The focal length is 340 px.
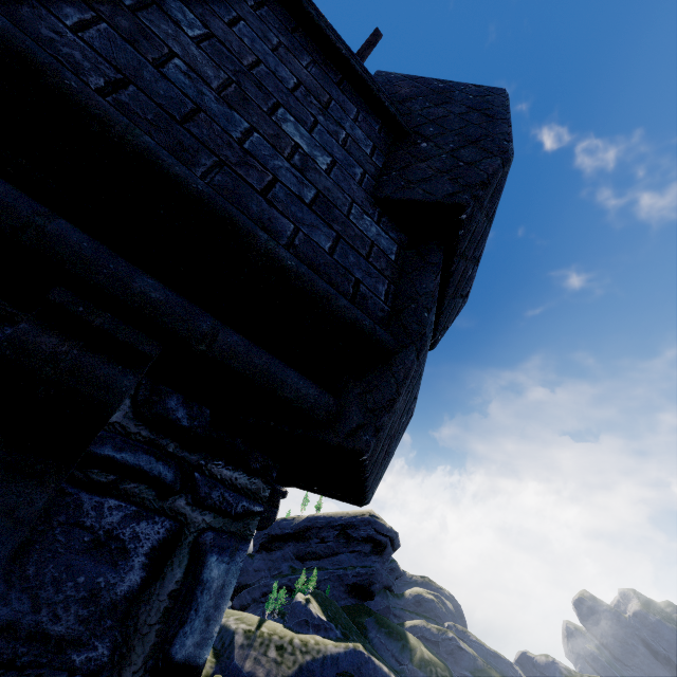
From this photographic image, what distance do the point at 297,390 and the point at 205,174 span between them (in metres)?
0.87

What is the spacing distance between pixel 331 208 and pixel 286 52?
3.19ft

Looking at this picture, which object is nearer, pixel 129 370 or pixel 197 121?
pixel 129 370

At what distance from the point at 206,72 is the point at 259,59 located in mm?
402

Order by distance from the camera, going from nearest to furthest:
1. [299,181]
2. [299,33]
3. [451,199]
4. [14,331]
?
1. [14,331]
2. [299,181]
3. [451,199]
4. [299,33]

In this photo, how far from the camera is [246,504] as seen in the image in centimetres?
151

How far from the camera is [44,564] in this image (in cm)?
102

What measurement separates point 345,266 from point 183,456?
3.49 ft

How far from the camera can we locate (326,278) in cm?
148

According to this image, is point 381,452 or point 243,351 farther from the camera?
point 381,452

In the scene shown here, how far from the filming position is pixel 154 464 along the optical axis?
1278 mm

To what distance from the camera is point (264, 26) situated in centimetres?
179

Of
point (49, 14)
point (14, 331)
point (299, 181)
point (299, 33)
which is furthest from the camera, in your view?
point (299, 33)

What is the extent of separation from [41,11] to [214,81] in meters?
0.55

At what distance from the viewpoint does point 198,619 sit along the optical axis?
1.27m

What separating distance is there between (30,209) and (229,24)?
1.37 metres

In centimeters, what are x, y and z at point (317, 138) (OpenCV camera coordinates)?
(-11, -105, 178)

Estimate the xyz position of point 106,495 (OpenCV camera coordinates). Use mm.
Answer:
(-796, 539, 1161)

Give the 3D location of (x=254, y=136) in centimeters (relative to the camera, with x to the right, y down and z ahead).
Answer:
(-37, -88, 147)

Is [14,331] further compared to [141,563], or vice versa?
[141,563]

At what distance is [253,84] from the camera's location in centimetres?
158

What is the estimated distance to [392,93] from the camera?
2877 millimetres

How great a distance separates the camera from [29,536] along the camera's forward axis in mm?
1019
